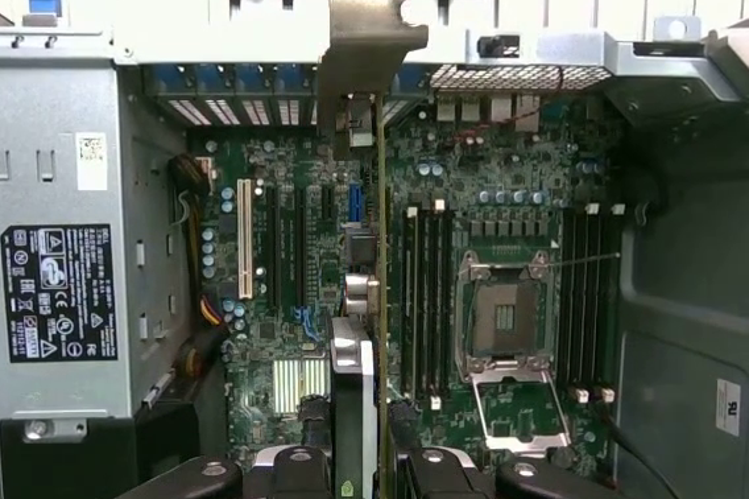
Quick check: width of the power supply label? Tell me briefly.
Side to side, the width of the power supply label is about 50 millimetres.

What's the camera depth reading for the power supply label? Tell me briefly.
The camera is separated from the power supply label by 239 millimetres.

